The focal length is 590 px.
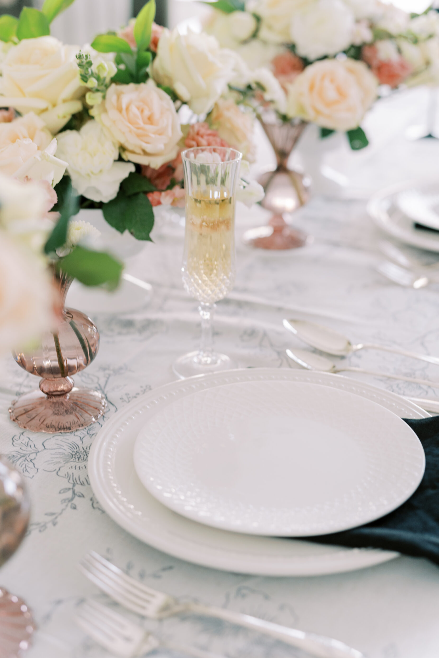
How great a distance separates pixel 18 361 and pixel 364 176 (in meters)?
1.46

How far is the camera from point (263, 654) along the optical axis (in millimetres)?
421

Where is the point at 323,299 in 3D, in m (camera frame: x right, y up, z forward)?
(0.18, 0.05, 1.04)

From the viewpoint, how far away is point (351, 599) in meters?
0.46

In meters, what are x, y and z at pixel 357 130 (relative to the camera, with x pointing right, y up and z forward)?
(0.30, 0.43, 1.30)

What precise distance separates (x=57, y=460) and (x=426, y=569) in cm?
38

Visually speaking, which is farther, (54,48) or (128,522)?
(54,48)

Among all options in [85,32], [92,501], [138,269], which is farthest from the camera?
[85,32]

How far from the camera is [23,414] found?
70cm

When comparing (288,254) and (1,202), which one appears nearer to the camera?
(1,202)

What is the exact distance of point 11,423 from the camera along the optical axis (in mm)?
699

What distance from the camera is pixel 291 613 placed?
45 cm

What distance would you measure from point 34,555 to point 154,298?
23.5 inches

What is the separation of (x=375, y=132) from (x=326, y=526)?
8.68 ft

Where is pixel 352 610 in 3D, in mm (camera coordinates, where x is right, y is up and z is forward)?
(102, -217, 455)

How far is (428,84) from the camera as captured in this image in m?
1.38

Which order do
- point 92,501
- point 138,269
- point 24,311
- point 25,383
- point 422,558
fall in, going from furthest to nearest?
point 138,269, point 25,383, point 92,501, point 422,558, point 24,311

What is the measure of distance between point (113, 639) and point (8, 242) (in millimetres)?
288

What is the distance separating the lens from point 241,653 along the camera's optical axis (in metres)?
0.42

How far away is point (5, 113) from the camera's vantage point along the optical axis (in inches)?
34.1

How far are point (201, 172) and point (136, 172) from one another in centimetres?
18

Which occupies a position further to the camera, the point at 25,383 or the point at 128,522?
the point at 25,383

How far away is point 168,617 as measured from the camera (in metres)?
0.44
